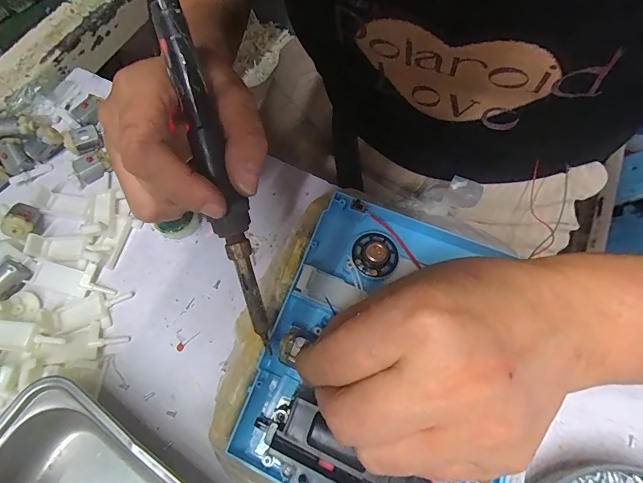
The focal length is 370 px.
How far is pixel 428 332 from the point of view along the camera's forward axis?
0.141 meters

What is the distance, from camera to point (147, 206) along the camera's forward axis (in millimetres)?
184

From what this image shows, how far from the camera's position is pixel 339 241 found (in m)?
0.252

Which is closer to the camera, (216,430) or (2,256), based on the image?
(216,430)

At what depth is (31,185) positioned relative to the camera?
0.277 m

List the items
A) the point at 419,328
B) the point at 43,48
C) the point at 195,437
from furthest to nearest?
1. the point at 43,48
2. the point at 195,437
3. the point at 419,328

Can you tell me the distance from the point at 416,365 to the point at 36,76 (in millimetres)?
382

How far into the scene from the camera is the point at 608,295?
17.6cm

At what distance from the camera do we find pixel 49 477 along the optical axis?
0.700ft

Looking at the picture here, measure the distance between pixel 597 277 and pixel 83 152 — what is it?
0.343 m

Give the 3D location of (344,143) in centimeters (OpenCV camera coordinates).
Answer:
(2.0, -9.6, 36.2)

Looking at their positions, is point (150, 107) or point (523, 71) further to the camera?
point (523, 71)

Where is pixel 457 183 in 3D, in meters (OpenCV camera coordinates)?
(0.087, -0.038, 0.254)

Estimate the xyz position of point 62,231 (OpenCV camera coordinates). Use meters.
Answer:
(-0.199, -0.008, 0.266)

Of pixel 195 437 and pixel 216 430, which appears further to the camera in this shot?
pixel 195 437

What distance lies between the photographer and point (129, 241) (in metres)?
0.268

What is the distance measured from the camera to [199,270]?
0.267 meters

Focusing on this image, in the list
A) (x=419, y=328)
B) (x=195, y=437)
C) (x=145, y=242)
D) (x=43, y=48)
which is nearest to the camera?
(x=419, y=328)

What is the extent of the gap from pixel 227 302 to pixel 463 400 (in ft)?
0.555

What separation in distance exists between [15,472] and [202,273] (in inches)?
5.97

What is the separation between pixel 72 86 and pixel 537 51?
1.166 ft

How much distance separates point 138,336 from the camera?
24.8 centimetres

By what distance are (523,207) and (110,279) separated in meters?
0.365
